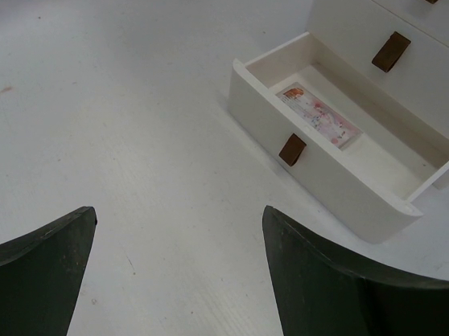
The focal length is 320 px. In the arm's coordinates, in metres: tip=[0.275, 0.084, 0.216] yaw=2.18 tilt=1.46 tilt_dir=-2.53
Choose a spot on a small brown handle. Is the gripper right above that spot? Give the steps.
Small brown handle: at (397, 43)
Spot straight below the gripper: (181, 305)
Error right in the image ≈ 0.220 m
Error up in the image ≈ 0.231 m
Image right, in the arm's axes = (cos(yaw), sin(yaw)) = (cos(2.18), sin(2.18)) = (-0.572, 0.820)
Image up, in the arm's axes = (-sin(yaw), cos(yaw)) = (-0.820, -0.572)
Move = error right × image right + error up × image up = 0.220 × (-0.572, 0.820) + 0.231 × (-0.820, -0.572) = (-0.315, 0.048) m
New position = tip + move = (0.275, 0.084) + (-0.315, 0.048) = (-0.040, 0.132) m
Length of the move = √((-0.315)² + 0.048²) = 0.319 m
Lined up (within 0.02 m)? 0.319 ≥ 0.02, so no
